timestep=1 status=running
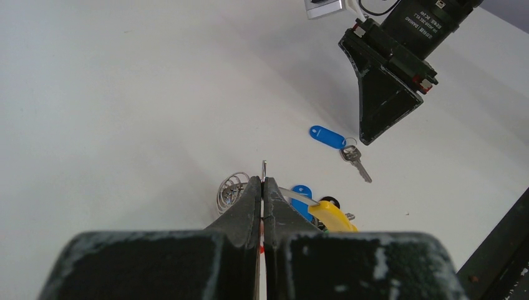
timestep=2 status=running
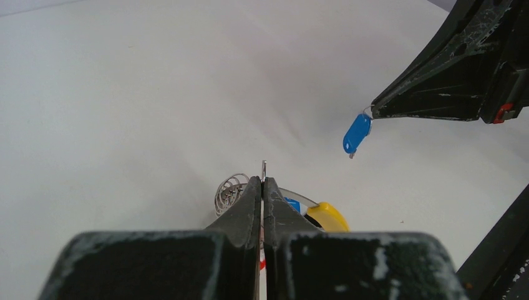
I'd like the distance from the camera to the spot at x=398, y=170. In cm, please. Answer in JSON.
{"estimate_cm": 34.9}

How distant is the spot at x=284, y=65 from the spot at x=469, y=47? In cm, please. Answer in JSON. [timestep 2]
{"estimate_cm": 29.9}

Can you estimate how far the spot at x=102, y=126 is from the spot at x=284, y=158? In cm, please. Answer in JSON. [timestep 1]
{"estimate_cm": 22.2}

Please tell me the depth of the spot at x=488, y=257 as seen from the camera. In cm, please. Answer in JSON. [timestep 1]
{"estimate_cm": 28.5}

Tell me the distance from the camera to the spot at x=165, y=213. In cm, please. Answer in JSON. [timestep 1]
{"estimate_cm": 27.3}

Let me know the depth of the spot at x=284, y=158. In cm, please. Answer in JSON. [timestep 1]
{"estimate_cm": 32.0}

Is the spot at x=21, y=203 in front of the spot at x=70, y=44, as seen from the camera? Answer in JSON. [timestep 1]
{"estimate": true}

